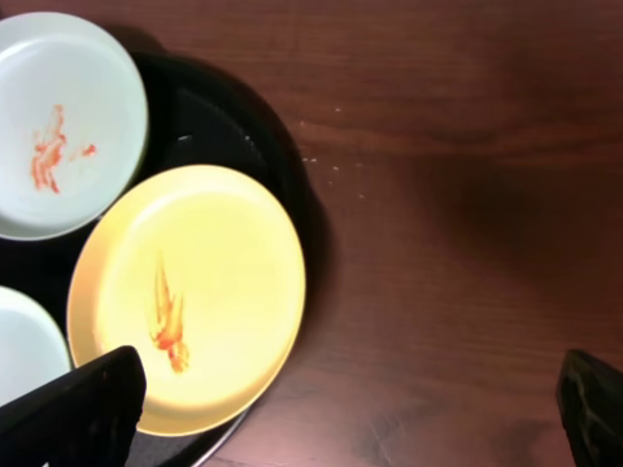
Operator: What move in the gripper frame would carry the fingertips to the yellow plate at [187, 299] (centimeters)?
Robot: 11.6 cm to the left, 10.0 cm down, 18.5 cm forward
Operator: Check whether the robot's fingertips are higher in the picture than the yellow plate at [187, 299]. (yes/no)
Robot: no
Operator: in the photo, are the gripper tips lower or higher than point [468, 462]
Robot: higher
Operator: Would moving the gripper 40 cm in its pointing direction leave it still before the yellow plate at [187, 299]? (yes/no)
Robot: no
